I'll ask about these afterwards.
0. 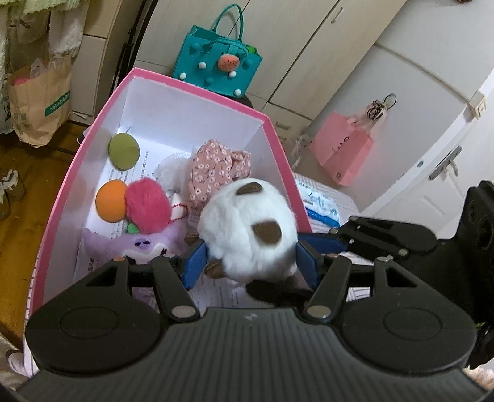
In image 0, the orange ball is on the left.
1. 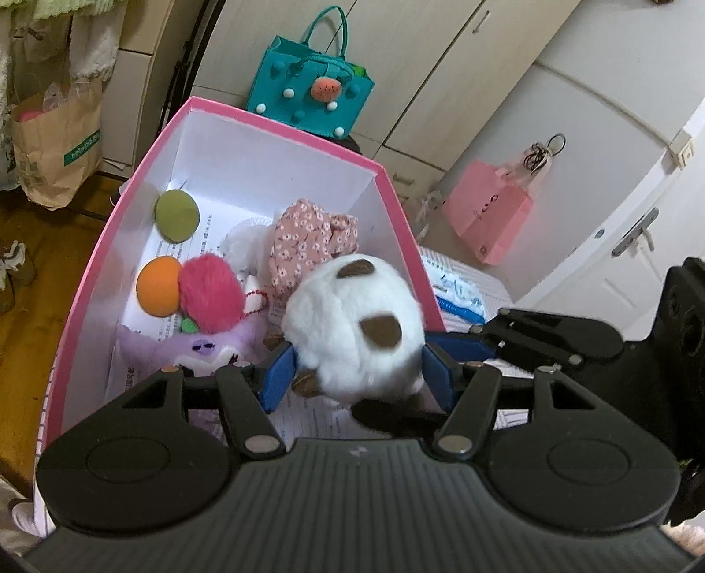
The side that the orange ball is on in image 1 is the left.
